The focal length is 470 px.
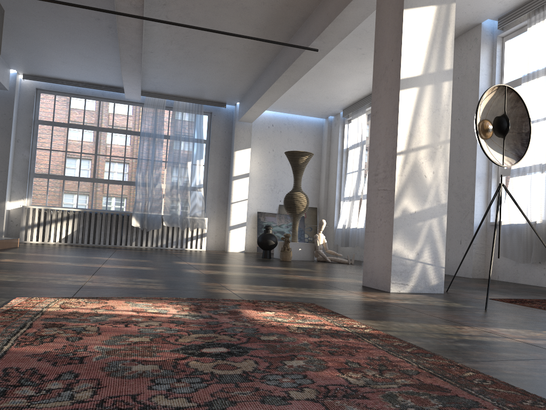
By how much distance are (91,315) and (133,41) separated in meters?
6.54

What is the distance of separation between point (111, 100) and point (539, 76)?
385 inches

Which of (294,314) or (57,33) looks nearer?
(294,314)

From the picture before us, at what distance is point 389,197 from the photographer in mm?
4524

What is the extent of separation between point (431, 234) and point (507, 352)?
2518 millimetres

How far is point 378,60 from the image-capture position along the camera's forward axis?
494 cm

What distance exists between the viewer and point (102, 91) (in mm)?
11985

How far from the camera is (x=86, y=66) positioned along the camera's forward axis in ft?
34.1

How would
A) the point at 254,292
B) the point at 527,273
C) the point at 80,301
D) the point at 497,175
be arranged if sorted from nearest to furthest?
the point at 80,301 < the point at 254,292 < the point at 527,273 < the point at 497,175

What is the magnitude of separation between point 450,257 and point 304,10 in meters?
4.55

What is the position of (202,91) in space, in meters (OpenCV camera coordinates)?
(-2.25, -3.08, 11.76)

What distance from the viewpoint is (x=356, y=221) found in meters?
11.3

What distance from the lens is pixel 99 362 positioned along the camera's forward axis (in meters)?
1.53

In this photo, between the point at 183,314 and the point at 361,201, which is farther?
the point at 361,201

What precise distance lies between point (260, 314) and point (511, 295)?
3.20 m

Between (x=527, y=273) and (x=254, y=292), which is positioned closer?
(x=254, y=292)

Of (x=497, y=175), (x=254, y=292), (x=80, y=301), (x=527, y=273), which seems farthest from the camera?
(x=497, y=175)

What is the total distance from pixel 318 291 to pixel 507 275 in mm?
3962

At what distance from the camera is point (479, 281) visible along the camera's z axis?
21.7 ft

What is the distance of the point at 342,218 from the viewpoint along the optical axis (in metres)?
12.1

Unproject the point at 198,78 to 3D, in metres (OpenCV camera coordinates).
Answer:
(-2.18, -3.12, 10.81)

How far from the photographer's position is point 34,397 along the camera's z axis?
3.93 ft

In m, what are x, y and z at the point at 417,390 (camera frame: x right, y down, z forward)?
(0.38, 0.53, 1.44)
